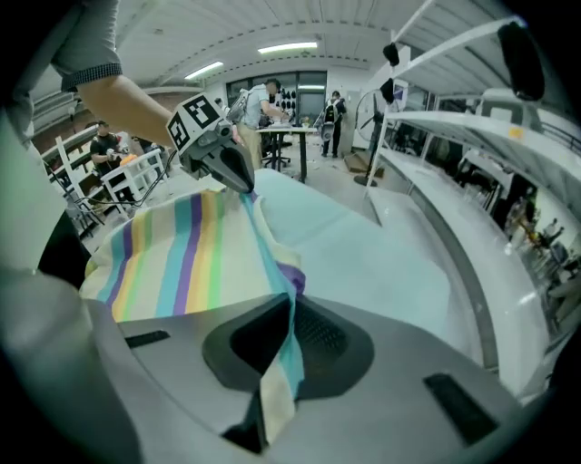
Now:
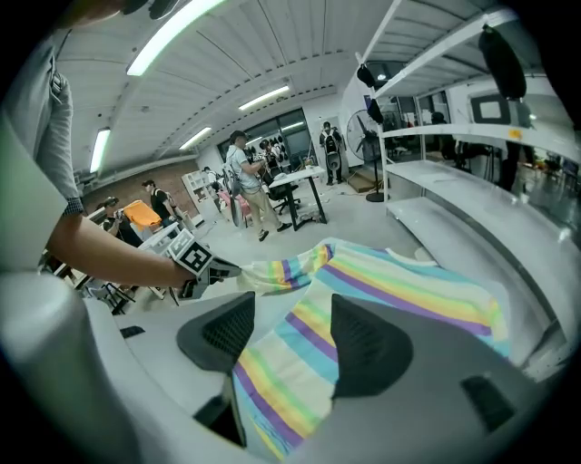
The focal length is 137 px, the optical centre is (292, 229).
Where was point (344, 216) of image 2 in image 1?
[324, 186]
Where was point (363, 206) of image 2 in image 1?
[347, 183]
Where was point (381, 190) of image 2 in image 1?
[369, 174]
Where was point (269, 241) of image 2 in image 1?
hidden
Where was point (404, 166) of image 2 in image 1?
[398, 154]
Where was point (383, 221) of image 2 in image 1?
[358, 203]
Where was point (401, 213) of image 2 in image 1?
[378, 199]
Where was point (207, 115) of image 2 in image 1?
[223, 50]
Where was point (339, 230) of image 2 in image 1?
hidden
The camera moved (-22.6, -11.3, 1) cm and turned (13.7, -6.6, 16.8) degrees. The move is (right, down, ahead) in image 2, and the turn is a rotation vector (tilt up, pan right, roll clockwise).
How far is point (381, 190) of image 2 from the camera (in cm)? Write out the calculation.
In image 1: (369, 174)
Lens distortion: too large to triangulate
Estimated depth ≈ 230.4 cm
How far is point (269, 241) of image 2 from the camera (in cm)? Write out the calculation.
In image 1: hidden, so can't triangulate
Estimated depth ≈ 202.6 cm
